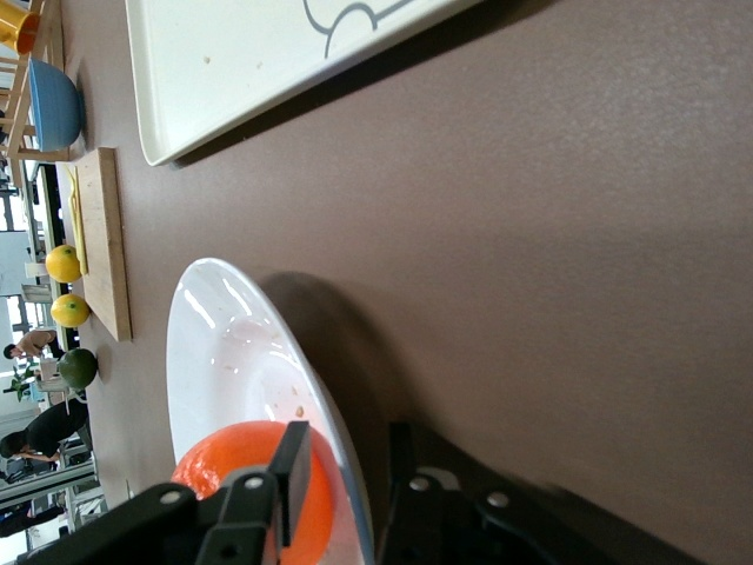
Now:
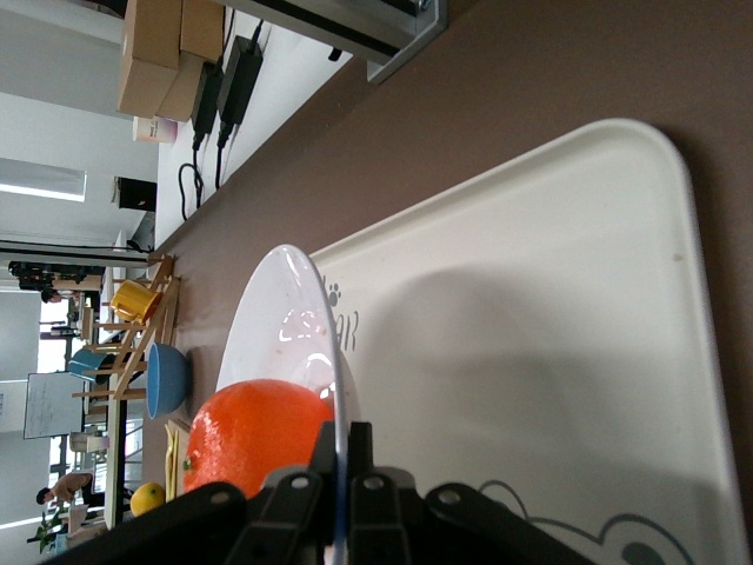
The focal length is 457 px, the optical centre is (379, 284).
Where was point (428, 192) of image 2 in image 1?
out of view
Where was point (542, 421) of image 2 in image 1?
out of view
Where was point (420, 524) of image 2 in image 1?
on the gripper
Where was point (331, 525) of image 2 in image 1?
on the gripper
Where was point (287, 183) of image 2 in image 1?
out of view
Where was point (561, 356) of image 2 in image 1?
out of view
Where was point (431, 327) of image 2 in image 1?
out of view
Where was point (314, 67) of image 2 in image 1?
out of view
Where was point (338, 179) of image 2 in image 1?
out of view
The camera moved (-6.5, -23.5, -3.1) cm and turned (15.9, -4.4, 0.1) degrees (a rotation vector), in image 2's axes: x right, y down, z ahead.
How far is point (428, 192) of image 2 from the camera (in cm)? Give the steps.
Match in image 1: out of view, so can't triangulate
Depth by eye ≈ 29.0 cm
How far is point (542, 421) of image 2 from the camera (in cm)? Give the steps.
Match in image 1: out of view, so can't triangulate
Depth by eye ≈ 20.8 cm
